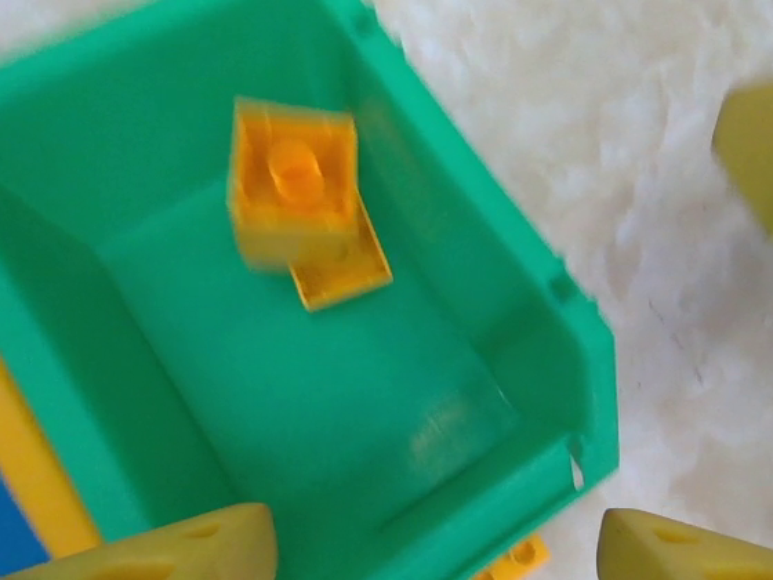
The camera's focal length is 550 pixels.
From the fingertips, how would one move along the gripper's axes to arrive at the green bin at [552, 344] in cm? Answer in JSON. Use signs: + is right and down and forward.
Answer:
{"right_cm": 3.1, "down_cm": -0.5, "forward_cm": 6.3}
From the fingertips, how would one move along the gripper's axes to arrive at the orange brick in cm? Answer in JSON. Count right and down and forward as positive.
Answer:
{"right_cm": -4.5, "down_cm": -4.0, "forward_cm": 10.1}
